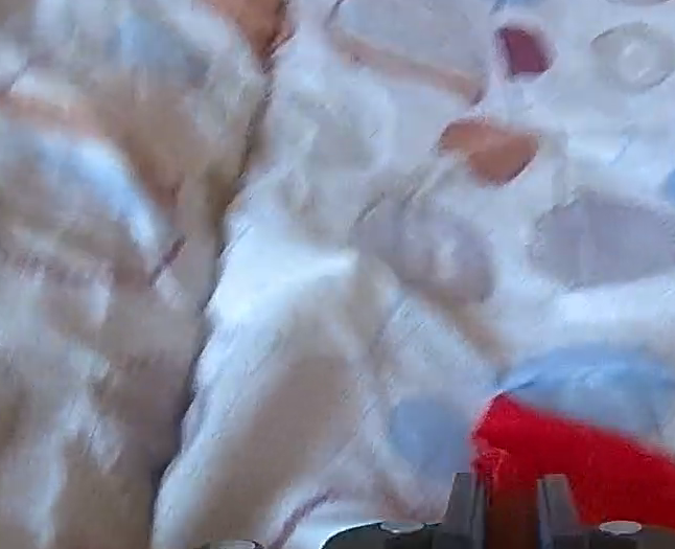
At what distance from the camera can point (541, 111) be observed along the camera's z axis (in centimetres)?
40.5

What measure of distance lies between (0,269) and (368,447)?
117mm

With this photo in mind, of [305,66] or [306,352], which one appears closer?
[306,352]

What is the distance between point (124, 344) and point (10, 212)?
0.186 ft

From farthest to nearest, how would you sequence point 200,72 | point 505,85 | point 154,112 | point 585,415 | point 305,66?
point 505,85
point 305,66
point 200,72
point 154,112
point 585,415

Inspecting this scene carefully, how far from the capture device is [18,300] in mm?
204

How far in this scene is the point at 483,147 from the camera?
1.228 ft

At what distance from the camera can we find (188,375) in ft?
0.724

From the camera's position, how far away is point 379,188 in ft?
1.074

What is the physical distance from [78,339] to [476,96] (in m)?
0.264

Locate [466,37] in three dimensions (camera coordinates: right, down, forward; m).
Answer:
(0.069, -0.134, 0.425)

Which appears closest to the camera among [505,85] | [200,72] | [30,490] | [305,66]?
[30,490]

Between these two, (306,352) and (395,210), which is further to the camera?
(395,210)

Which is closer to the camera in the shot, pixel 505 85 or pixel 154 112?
pixel 154 112

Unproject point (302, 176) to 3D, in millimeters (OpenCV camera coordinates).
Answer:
(-15, -40, 318)

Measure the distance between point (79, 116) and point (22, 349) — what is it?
10.9 cm

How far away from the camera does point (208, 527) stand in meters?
0.180

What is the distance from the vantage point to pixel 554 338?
0.282 meters

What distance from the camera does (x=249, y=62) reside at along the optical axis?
0.360 meters

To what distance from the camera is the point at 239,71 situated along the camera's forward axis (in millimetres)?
352

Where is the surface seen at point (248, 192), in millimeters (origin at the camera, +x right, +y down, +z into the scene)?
(-35, -31, 303)

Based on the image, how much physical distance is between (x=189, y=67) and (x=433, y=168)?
11.9 centimetres

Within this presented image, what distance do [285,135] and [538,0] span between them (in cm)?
21.5
